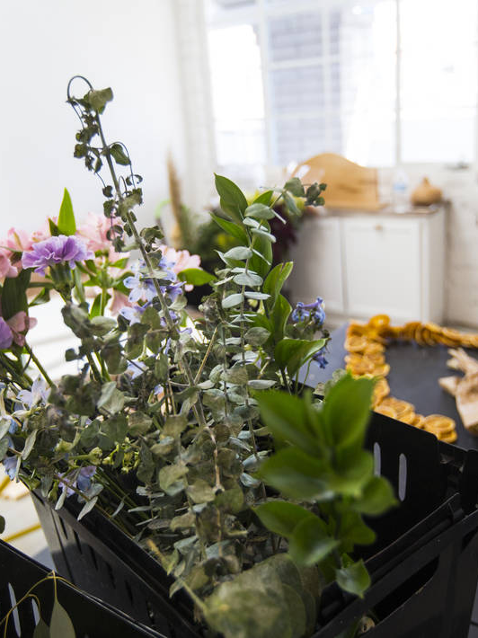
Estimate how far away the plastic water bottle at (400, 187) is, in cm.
381.8
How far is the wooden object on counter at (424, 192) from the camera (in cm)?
362.9
